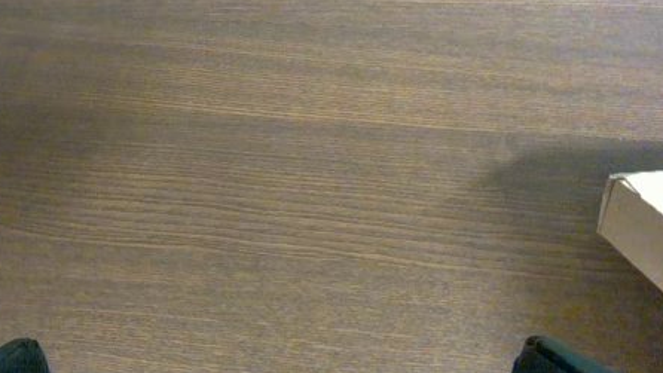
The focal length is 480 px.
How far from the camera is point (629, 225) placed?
0.292 meters

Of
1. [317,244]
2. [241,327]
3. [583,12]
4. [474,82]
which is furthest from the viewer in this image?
[583,12]

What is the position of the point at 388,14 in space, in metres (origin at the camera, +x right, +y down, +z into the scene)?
(0.046, -0.142, 0.405)

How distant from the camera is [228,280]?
310 mm

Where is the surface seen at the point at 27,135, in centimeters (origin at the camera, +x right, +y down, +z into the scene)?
(-23.0, -3.8, 34.5)

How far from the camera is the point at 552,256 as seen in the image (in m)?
0.328

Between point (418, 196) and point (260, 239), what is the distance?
0.369 feet

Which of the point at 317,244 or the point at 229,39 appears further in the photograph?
the point at 229,39

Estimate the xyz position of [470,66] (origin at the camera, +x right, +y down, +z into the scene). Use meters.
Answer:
(0.107, -0.093, 0.386)

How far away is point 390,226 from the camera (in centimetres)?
33.1

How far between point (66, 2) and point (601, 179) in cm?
44.6

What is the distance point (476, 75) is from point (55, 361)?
358mm

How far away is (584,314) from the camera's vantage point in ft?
1.028

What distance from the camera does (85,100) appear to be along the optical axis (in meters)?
0.360

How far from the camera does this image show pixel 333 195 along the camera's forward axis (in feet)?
1.108

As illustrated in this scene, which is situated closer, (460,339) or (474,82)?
(460,339)

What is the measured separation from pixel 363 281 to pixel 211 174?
0.129m

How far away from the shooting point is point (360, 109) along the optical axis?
0.367 m

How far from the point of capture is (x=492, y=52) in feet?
1.287

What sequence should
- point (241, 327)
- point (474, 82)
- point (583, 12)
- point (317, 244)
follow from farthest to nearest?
point (583, 12), point (474, 82), point (317, 244), point (241, 327)

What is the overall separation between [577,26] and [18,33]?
0.460 m

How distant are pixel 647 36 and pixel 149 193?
405mm

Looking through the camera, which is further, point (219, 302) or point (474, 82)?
point (474, 82)
